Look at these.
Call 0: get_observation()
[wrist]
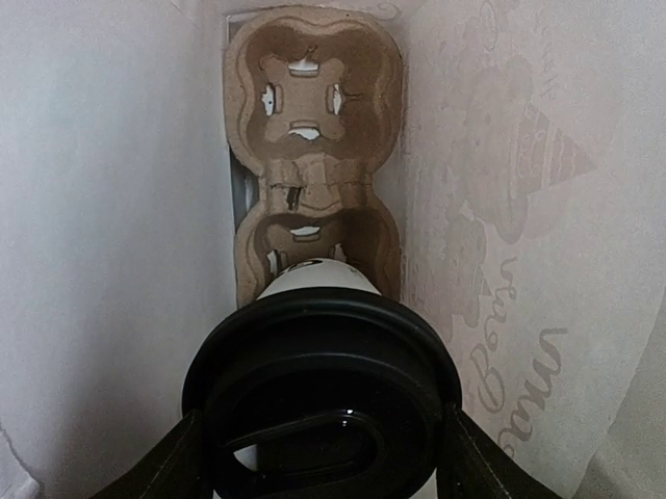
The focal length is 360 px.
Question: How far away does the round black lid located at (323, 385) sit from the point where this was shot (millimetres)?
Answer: 79 mm.

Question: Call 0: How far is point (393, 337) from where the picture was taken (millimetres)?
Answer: Approximately 87 mm.

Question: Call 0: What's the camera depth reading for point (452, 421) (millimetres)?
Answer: 79 mm from the camera.

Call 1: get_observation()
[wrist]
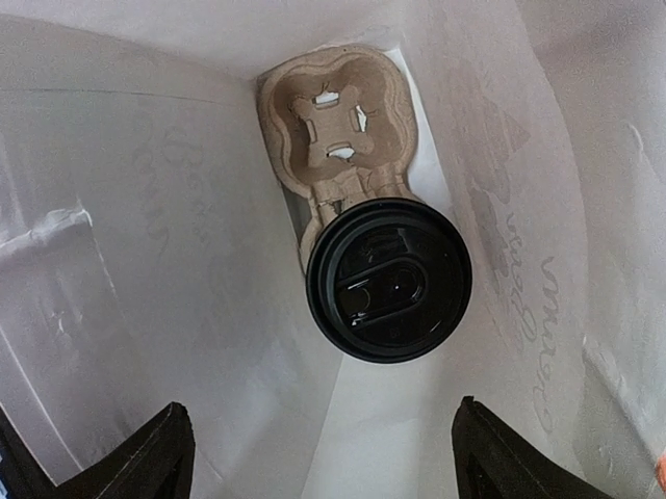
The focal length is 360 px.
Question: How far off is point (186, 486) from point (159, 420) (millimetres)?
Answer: It comes to 27 mm.

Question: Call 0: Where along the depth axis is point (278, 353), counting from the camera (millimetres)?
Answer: Its depth is about 78 mm.

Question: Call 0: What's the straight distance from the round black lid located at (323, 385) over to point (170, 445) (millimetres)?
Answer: Approximately 39 mm.

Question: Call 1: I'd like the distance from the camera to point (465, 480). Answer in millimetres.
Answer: The camera is 85 mm from point (465, 480).

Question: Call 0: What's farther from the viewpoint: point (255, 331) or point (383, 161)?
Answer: I'd go with point (383, 161).

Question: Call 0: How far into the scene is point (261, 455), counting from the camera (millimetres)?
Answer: Somewhere near 84 mm.

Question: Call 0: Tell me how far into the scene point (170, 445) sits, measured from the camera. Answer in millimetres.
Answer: I'd say 69 mm.

